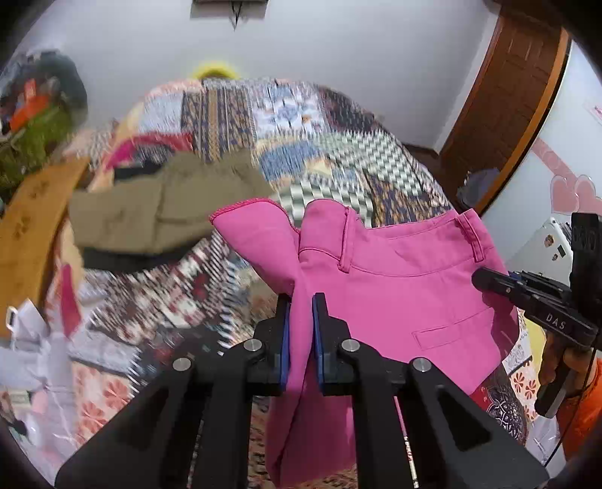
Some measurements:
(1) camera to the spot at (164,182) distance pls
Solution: 33.3 centimeters from the camera.
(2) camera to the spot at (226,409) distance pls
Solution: 4.8 centimeters from the camera.
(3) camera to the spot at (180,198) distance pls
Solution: 31.9 centimeters from the camera.
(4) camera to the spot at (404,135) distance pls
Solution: 182.0 centimeters from the camera.
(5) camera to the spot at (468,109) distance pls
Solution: 148.6 centimeters from the camera.
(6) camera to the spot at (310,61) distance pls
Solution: 111.9 centimeters from the camera.
